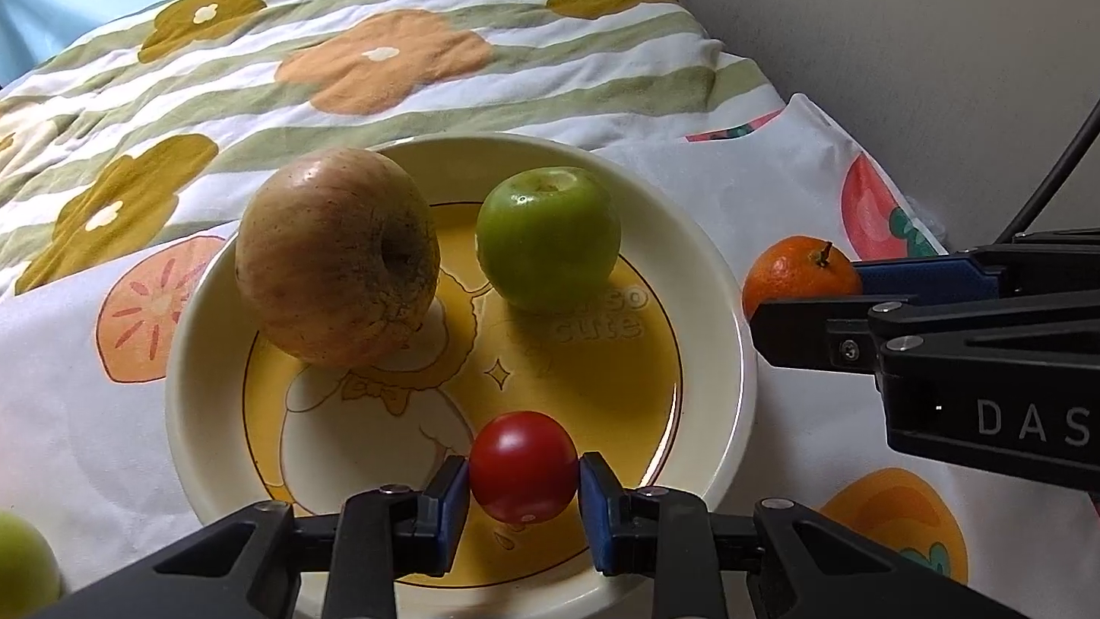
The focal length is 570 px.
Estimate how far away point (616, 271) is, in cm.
22.7
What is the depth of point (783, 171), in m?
0.28
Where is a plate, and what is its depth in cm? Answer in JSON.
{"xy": [646, 374], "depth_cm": 20.1}
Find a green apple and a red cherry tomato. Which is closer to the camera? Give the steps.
Green apple: pixel (549, 223), depth ≈ 18.6 cm
Red cherry tomato: pixel (524, 473), depth ≈ 14.2 cm
Compare the depths: 14.2 < 18.6
Closer: red cherry tomato
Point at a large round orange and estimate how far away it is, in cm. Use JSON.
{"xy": [798, 268], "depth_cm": 14.5}
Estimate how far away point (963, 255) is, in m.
0.12
